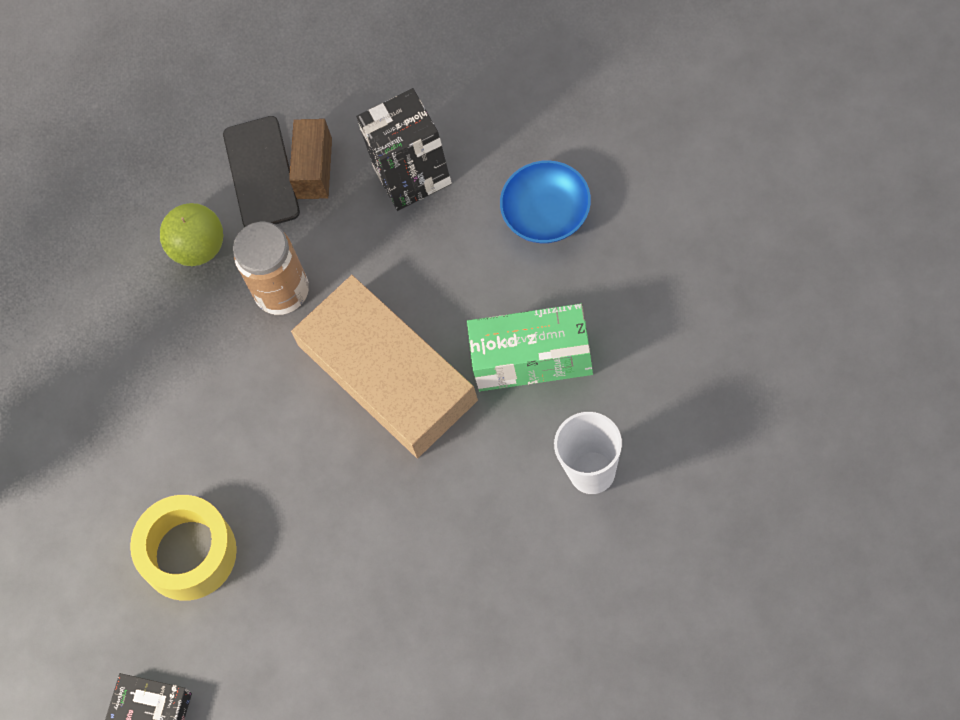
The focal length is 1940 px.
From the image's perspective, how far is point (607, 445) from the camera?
7.159ft

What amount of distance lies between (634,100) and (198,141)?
0.547 metres

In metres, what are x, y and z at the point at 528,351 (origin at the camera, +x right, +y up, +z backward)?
(0.055, 0.010, -2.202)

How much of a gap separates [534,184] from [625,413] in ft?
1.030

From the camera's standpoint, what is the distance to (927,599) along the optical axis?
211.9 centimetres

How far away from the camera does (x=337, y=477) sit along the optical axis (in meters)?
2.243

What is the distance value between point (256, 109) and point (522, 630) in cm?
75.3

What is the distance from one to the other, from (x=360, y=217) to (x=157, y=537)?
462 mm

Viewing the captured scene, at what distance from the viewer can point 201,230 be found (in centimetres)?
230.8

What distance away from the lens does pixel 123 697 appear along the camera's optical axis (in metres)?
2.140

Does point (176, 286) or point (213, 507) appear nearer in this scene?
point (213, 507)

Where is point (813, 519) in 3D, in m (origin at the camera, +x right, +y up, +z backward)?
(0.373, -0.178, -2.165)

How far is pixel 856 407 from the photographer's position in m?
2.209

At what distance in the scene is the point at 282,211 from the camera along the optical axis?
237.0 cm

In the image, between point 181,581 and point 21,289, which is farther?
point 21,289

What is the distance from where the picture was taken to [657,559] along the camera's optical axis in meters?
2.167

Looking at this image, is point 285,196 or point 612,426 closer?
point 612,426
